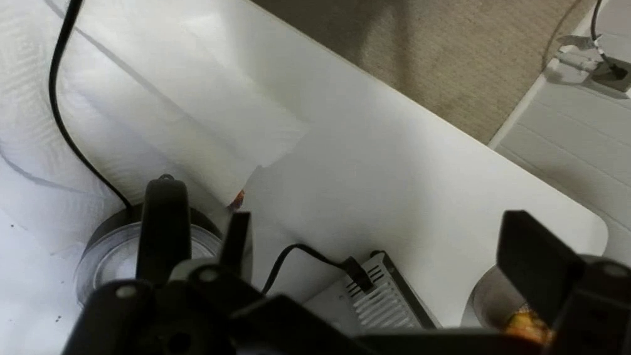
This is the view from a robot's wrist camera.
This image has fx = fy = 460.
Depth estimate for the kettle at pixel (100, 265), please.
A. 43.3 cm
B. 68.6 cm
A.
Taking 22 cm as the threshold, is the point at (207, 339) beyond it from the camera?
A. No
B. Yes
A.
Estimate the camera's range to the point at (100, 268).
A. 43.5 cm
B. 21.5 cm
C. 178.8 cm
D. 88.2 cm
A.
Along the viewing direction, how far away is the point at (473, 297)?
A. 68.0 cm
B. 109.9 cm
A.
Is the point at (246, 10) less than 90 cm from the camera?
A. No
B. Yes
B.
